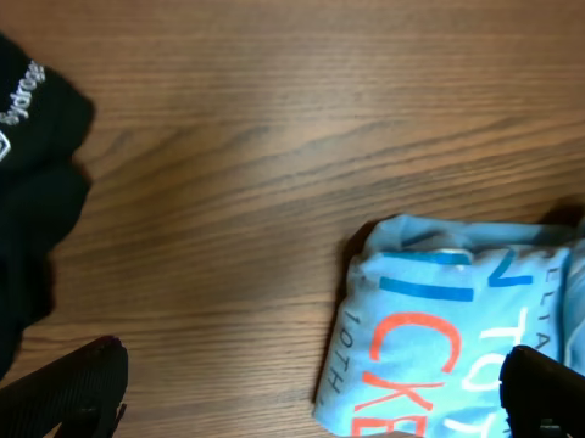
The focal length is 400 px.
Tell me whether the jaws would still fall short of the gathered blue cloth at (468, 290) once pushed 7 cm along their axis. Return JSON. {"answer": true}
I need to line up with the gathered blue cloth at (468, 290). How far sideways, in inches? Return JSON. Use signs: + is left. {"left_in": -3.5}
